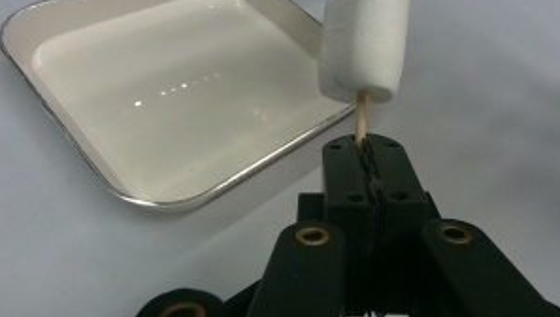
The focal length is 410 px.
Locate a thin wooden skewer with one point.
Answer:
[361, 117]

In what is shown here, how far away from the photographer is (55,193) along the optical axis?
0.602 feet

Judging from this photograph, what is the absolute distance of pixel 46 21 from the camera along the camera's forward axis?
9.15 inches

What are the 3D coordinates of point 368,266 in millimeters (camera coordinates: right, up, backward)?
(17, -21, -79)

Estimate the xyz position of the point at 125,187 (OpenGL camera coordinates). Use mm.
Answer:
(-67, -13, -186)

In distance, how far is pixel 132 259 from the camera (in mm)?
169

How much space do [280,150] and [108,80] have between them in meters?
0.101

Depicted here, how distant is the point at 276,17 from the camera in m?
0.266

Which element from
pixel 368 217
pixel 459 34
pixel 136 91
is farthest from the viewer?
pixel 459 34

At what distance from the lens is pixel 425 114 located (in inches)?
9.31

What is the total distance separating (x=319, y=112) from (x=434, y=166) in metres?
0.069

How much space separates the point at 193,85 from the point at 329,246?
17.6 centimetres

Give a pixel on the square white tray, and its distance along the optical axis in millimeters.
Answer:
(61,10), 236 millimeters

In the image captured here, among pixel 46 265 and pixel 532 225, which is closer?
pixel 46 265

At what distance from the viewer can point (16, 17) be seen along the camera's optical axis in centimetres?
22.0

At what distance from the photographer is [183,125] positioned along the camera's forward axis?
21.1 centimetres

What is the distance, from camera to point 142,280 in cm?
16.4

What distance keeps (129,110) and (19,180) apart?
0.056 meters

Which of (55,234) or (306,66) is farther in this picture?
(306,66)
